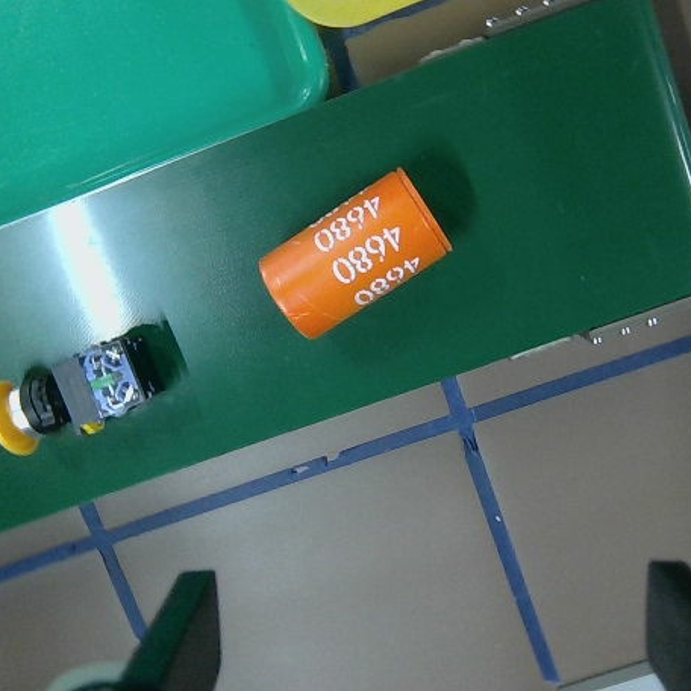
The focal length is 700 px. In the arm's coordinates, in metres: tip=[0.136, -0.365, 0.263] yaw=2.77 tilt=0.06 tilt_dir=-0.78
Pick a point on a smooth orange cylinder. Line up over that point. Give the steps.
Smooth orange cylinder: at (381, 237)
Where the gripper would land: (420, 382)
Gap right in the image ≈ -0.018 m
Gap up in the image ≈ 0.084 m
Image right, in the arm's axes = (cos(yaw), sin(yaw)) = (cos(2.77), sin(2.77)) = (-0.932, 0.363)
Image up, in the arm's axes = (-sin(yaw), cos(yaw)) = (-0.363, -0.932)
Move = gap right × image right + gap up × image up = -0.018 × (-0.932, 0.363) + 0.084 × (-0.363, -0.932) = (-0.014, -0.085) m
Target = tip + move = (0.136, -0.365) + (-0.014, -0.085) = (0.122, -0.450) m
Length of the move = √((-0.014)² + (-0.085)²) = 0.086 m
Lined up before moving (within 0.02 m)? 0.086 ≥ 0.02, so no
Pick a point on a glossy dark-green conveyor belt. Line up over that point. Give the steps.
Glossy dark-green conveyor belt: at (540, 138)
Where the gripper would land: (420, 382)
Gap right in the image ≈ 0.059 m
Gap up in the image ≈ 0.130 m
Image right, in the arm's axes = (cos(yaw), sin(yaw)) = (cos(2.77), sin(2.77)) = (-0.932, 0.363)
Image up, in the arm's axes = (-sin(yaw), cos(yaw)) = (-0.363, -0.932)
Move = gap right × image right + gap up × image up = 0.059 × (-0.932, 0.363) + 0.130 × (-0.363, -0.932) = (-0.102, -0.100) m
Target = tip + move = (0.136, -0.365) + (-0.102, -0.100) = (0.034, -0.465) m
Length of the move = √((-0.102)² + (-0.100)²) = 0.143 m
Lined up before moving (within 0.02 m)? 0.143 ≥ 0.02, so no
